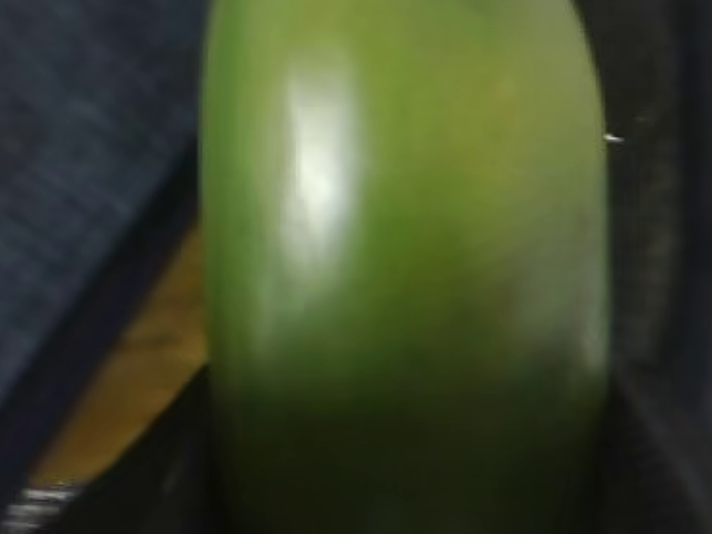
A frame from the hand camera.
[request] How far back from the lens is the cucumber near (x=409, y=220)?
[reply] 3.4 inches
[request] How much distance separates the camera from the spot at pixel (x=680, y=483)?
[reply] 3.4 inches
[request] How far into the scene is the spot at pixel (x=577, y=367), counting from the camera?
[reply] 3.8 inches
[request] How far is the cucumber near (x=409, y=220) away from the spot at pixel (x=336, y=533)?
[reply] 1.3 inches
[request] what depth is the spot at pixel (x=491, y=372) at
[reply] 3.6 inches
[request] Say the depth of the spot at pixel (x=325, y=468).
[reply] 3.6 inches
